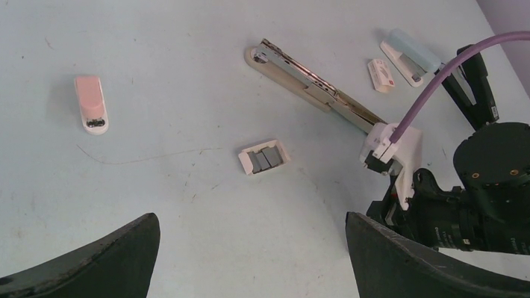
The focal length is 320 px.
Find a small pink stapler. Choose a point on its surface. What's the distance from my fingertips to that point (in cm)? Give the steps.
Where the fingertips would meet: at (252, 218), depth ≈ 14.9 cm
Small pink stapler: at (94, 116), depth ≈ 34.5 cm
Ahead = object depth − fingertip depth = 34.5 − 14.9 = 19.6 cm
Right of the fingertips ≈ -17.2 cm
Down from the fingertips ≈ -8.7 cm
Total distance = √(ahead² + right² + down²) = √(19.6² + (-17.2)² + (-8.7)²) = 27.5 cm
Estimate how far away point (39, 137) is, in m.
0.348
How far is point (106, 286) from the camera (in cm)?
9.5
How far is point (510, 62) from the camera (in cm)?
73.9
